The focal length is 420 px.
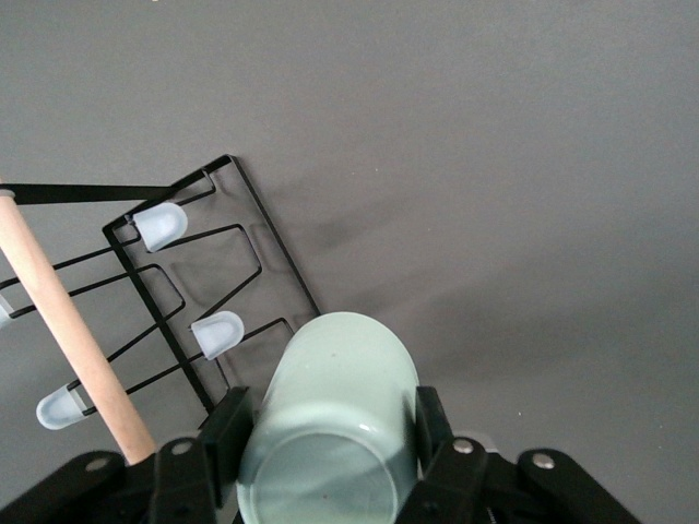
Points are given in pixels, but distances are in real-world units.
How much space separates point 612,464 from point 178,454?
0.41 meters

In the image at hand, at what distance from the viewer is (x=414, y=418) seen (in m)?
0.15

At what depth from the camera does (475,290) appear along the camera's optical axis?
1.186 feet

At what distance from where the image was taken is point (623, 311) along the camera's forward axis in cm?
35.8

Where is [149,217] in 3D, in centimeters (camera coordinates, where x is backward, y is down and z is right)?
(-21.2, -2.3, -10.3)

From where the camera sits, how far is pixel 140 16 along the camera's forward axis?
1.122ft

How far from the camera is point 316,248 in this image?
0.36 meters

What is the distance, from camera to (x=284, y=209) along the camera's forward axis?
35.9 cm

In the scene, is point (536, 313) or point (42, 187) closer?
point (42, 187)

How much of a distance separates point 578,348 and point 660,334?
0.229 ft

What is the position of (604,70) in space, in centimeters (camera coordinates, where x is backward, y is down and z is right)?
(-33.1, -15.3, 19.9)

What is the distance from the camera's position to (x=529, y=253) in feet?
1.16

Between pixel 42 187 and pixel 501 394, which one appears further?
pixel 501 394

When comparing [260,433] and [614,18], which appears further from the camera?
[614,18]

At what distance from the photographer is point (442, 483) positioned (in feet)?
0.31

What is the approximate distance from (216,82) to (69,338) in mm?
239

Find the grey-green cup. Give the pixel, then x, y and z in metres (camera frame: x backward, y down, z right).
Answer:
(329, 431), at (-0.125, 0.050, -0.007)
